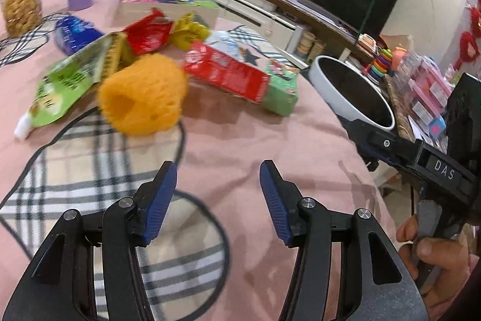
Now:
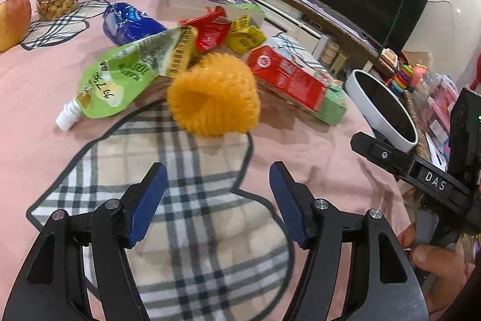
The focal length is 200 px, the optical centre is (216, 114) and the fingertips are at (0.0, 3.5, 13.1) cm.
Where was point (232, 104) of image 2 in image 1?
[148, 104]
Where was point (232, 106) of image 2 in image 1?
[148, 105]
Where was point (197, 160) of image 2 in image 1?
[128, 159]
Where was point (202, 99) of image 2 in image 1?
[125, 102]
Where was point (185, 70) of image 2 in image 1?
[112, 75]
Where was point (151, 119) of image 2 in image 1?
[91, 123]
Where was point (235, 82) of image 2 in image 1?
[150, 82]
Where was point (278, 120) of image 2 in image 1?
[221, 115]
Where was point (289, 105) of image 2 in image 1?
[236, 98]
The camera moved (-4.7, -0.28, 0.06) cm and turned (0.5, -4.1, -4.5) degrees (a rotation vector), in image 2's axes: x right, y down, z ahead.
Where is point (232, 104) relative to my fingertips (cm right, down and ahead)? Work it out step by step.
In image 1: (148, 104)
Lens distortion: small
Corrected for the turn = (148, 104) rotated by (-0.5, 4.1, 4.5) degrees = (165, 101)
Shift in x = 165 - 232 = -67 px
Pixels from centre = 165 - 216 = -51 px
Depth = (focal length * move right - pixels from centre * move ahead) / shift = (200 * (-4.7) - (-51) * 0.06) / (-67) = (-940 - (-3.06)) / (-67) = -936.94 / (-67) = 14.0 cm
Right of the camera = (x - centre x) * depth / focal length = (232 - 216) * 14.0 / 200 = 1.1 cm
Down from the camera = (y - centre y) * depth / focal length = (104 - 114) * 14.0 / 200 = -0.7 cm
Offset = (right, down, depth) - fingertips = (1.1, -0.7, 14.0) - (0.0, 3.5, 13.1) = (1.1, -4.2, 0.9) cm
Would the fingertips close on that exact spot? no
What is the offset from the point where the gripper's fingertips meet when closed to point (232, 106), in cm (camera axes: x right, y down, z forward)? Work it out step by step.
In image 1: (148, 105)
Lens distortion: small
Corrected for the turn = (148, 105) rotated by (-0.5, 4.1, 4.5) degrees = (164, 102)
Shift in x = 164 - 232 = -68 px
Pixels from centre = 164 - 216 = -52 px
Depth = (focal length * move right - pixels from centre * move ahead) / shift = (200 * (-4.7) - (-52) * 0.06) / (-68) = (-940 - (-3.12)) / (-68) = -936.88 / (-68) = 13.8 cm
Right of the camera = (x - centre x) * depth / focal length = (232 - 216) * 13.8 / 200 = 1.1 cm
Down from the camera = (y - centre y) * depth / focal length = (106 - 114) * 13.8 / 200 = -0.6 cm
Offset = (right, down, depth) - fingertips = (1.1, -0.6, 13.8) - (0.0, 3.5, 13.1) = (1.1, -4.1, 0.7) cm
Would the fingertips close on that exact spot? no
